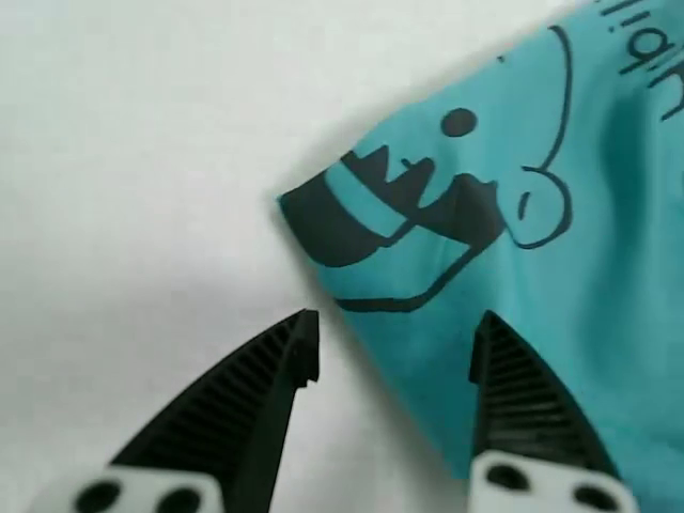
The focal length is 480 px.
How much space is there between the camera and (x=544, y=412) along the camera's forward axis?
3.57 inches

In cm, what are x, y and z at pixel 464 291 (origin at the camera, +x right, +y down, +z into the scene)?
(3.8, 1.1, 15.0)

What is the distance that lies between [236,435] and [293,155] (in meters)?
0.103

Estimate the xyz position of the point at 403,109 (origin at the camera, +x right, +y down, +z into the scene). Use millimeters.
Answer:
(20, -47, 156)

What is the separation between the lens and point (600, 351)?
0.160 meters

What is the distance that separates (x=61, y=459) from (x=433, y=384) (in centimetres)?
12.4

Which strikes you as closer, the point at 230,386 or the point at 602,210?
the point at 230,386

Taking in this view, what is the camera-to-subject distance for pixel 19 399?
157 millimetres

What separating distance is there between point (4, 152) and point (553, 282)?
0.185 metres

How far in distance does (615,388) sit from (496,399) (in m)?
0.087

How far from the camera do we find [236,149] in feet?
0.538

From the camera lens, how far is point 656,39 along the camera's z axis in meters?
0.165

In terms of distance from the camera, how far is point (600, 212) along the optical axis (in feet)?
0.543

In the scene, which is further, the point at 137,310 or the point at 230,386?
the point at 137,310

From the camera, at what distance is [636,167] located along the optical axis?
0.534 ft

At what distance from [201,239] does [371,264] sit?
0.190ft

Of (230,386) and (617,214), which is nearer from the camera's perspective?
(230,386)

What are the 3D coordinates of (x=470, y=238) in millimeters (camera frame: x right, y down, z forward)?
(41, -5, 152)

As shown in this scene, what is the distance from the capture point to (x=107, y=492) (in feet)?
0.240

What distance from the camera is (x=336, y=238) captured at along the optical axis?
0.155 meters
